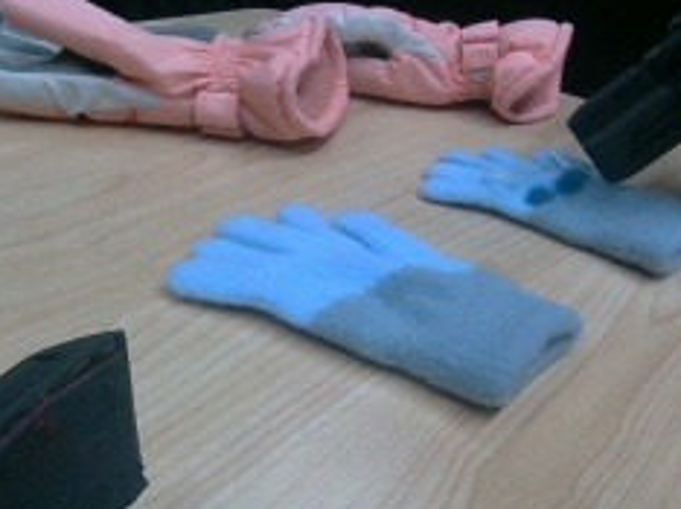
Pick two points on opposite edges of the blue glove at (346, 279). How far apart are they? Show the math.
Physical size ~ 13.3 cm
Edge pixels: (218, 233), (560, 357)
Size in the image = sqrt((560 - 218)**2 + (357 - 233)**2) = 364 px
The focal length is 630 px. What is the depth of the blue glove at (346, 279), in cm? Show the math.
Distance from the camera = focal length * physical size / size in the image = 630 * 13.3 / 364 = 23.0 cm
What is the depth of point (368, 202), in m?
0.291
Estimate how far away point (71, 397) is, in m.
0.076
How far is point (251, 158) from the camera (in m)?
0.318
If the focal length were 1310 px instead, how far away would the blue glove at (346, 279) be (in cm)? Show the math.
Distance from the camera = focal length * physical size / size in the image = 1310 * 13.3 / 364 = 47.9 cm
